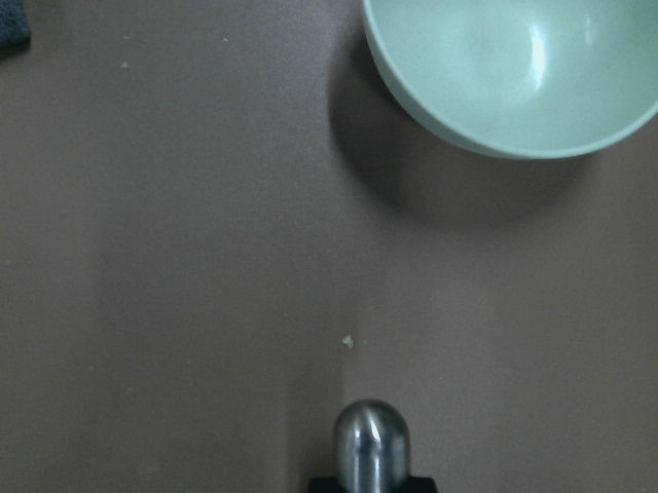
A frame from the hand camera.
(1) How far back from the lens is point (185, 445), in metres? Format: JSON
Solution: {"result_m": 0.209}
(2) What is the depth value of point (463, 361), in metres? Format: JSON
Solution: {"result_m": 0.222}
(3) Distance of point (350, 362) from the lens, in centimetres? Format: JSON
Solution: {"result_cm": 21.7}
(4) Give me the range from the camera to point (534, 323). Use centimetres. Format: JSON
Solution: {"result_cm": 22.7}
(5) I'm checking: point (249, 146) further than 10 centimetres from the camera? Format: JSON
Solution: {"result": true}
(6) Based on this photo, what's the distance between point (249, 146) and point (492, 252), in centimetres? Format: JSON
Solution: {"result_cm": 12.5}
